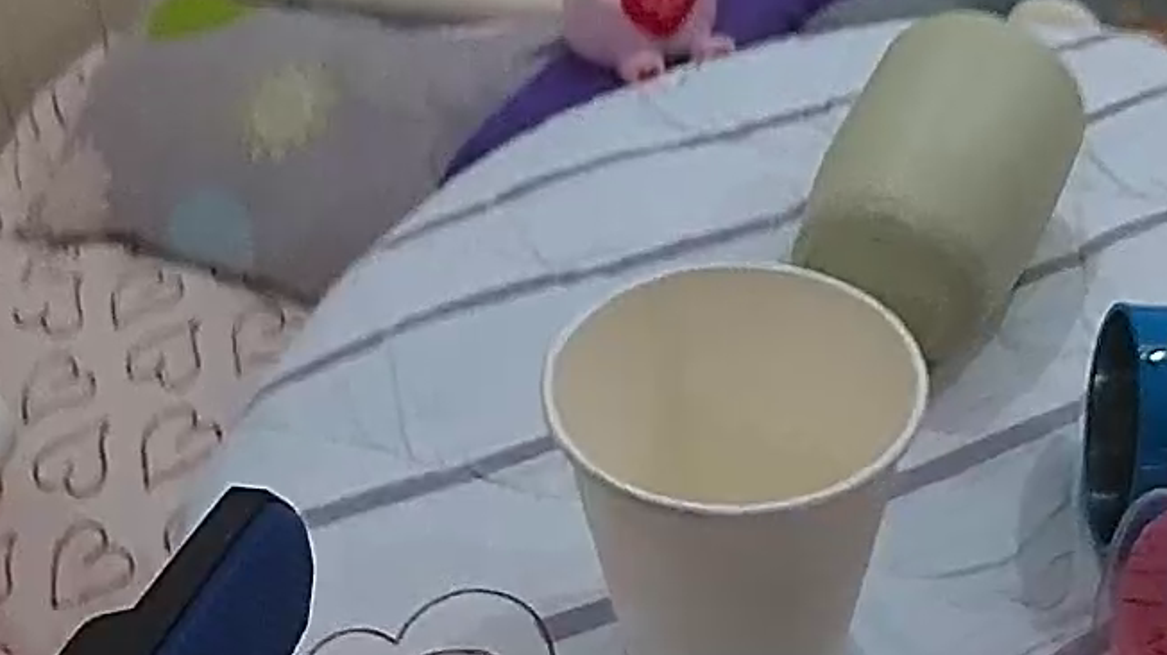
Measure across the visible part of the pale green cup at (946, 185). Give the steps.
Real size ≈ 7.2 cm
Edge pixels: (840, 124), (1042, 240)
Size in pixels = √((1042 − 840)² + (240 − 124)²) = 233 px
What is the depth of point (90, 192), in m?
1.08
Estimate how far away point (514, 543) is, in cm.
27.3
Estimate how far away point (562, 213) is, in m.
0.40
